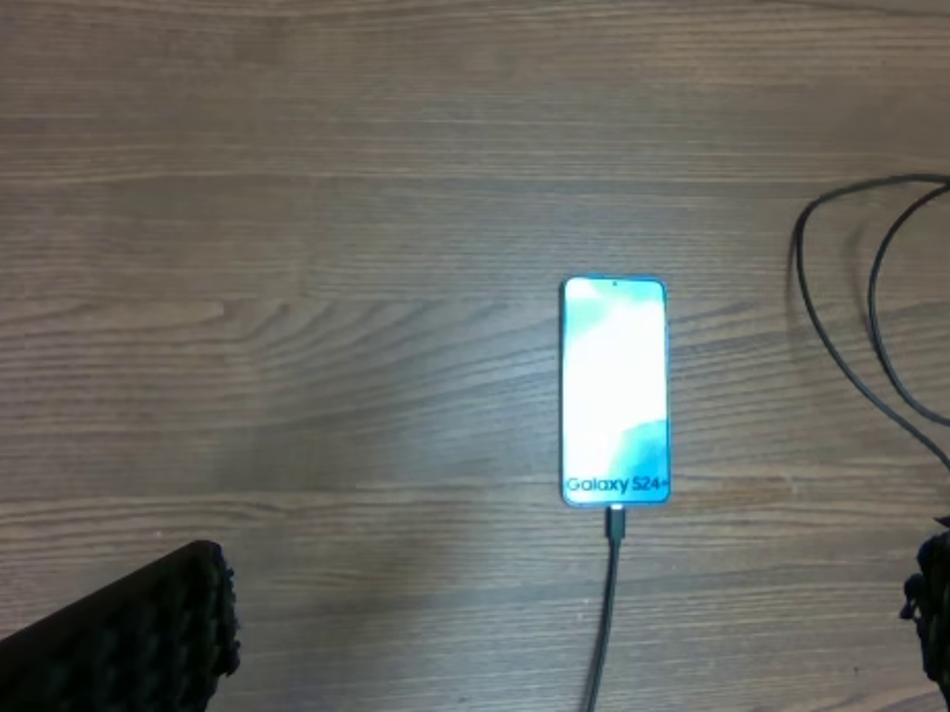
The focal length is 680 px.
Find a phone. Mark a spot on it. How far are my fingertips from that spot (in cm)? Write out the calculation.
Where the fingertips would meet: at (549, 578), depth ≈ 9.5 cm
Phone: at (617, 332), depth ≈ 47.6 cm
Ahead = object depth − fingertip depth = 47.6 − 9.5 = 38.1 cm
Right of the fingertips ≈ 4.4 cm
Down from the fingertips ≈ -4.0 cm
Distance = √(ahead² + right² + down²) = √(38.1² + 4.4² + (-4.0)²) = 38.6 cm
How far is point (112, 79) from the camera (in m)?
0.454
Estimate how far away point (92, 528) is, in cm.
40.7
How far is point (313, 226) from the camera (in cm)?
46.1
